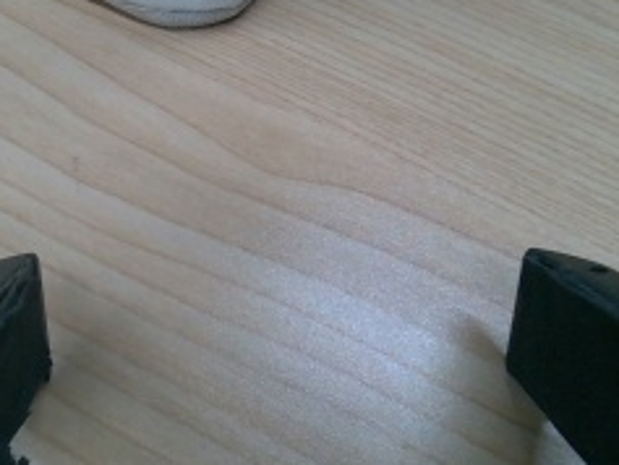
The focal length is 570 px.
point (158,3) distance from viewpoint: 131 mm.
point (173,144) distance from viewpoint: 122 mm.
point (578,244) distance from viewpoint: 123 mm.
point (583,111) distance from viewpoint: 141 mm.
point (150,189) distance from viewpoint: 116 mm.
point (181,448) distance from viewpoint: 93 mm.
